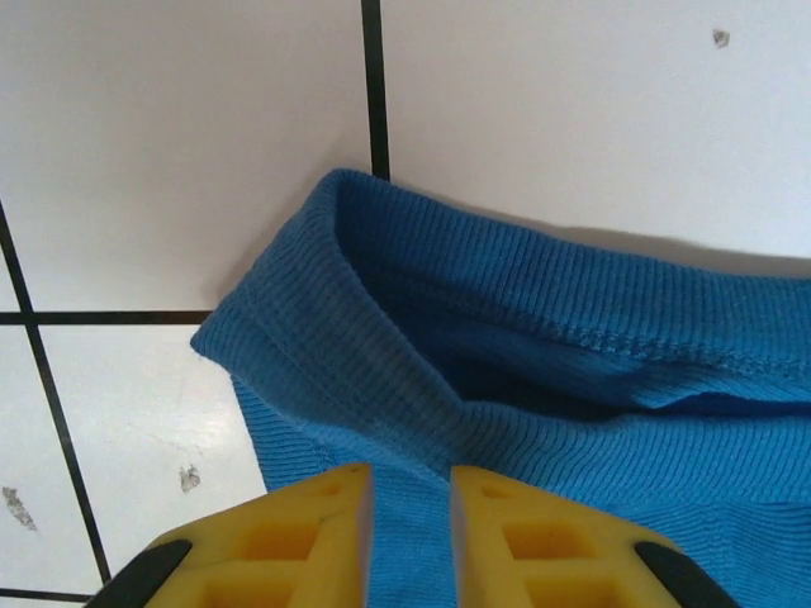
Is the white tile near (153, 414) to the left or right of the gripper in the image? left
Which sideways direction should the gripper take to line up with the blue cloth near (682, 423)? right
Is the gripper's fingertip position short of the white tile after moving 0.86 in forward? yes
